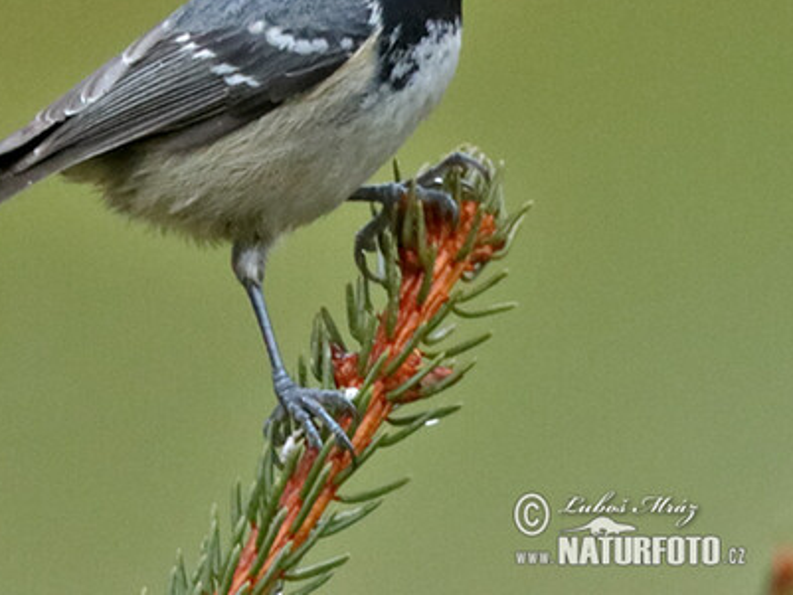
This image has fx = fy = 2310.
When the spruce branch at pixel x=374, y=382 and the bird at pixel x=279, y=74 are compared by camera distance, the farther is the bird.
